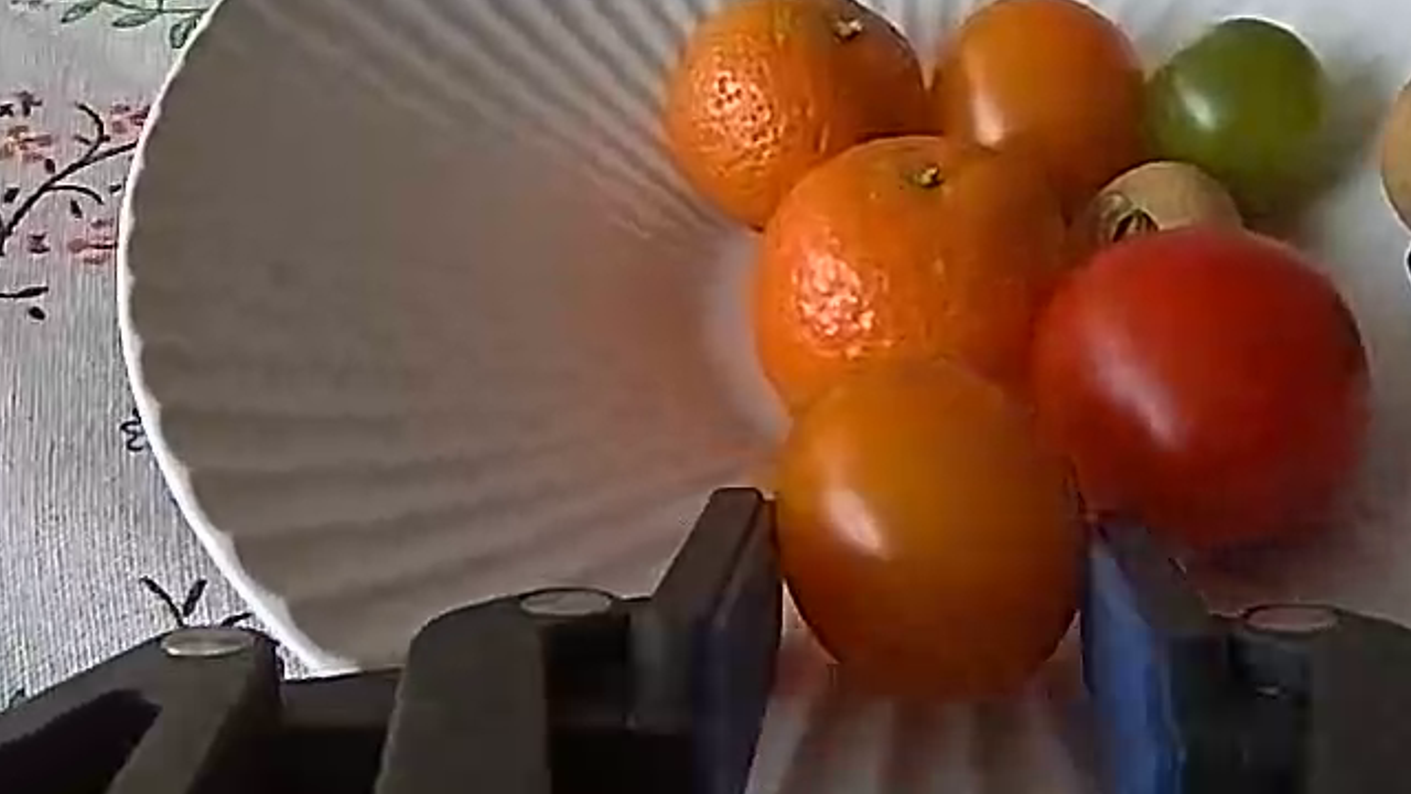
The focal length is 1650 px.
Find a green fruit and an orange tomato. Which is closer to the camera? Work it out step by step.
Green fruit: pixel (1237, 100), depth: about 22.1 cm
Orange tomato: pixel (931, 528), depth: about 14.7 cm
Compare the depths: 14.7 < 22.1
Closer: orange tomato
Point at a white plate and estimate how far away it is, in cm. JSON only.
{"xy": [428, 309], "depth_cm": 19.8}
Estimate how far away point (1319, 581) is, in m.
0.17
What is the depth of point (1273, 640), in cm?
10.6
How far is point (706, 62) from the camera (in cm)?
22.1
